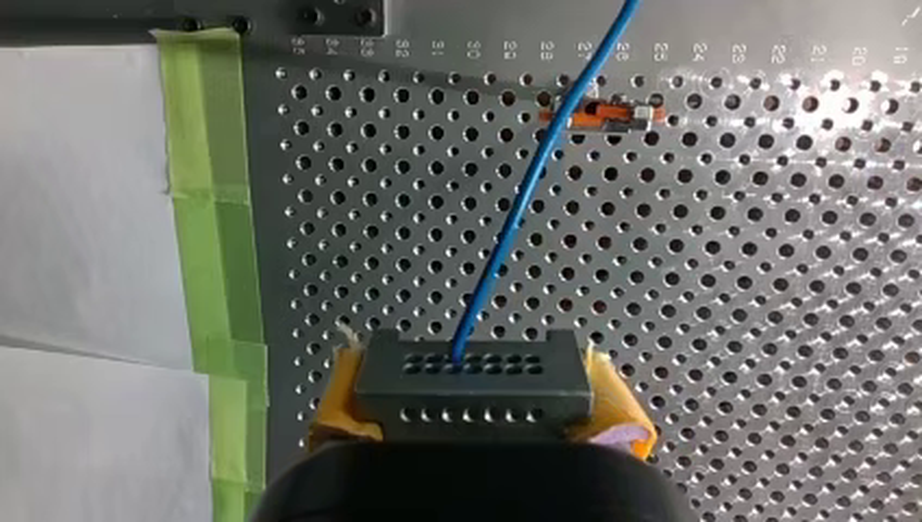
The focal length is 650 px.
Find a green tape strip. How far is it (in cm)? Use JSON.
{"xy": [201, 55], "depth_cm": 38.0}
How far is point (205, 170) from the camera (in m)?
0.401
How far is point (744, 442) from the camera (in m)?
0.410
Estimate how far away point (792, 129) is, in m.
0.353
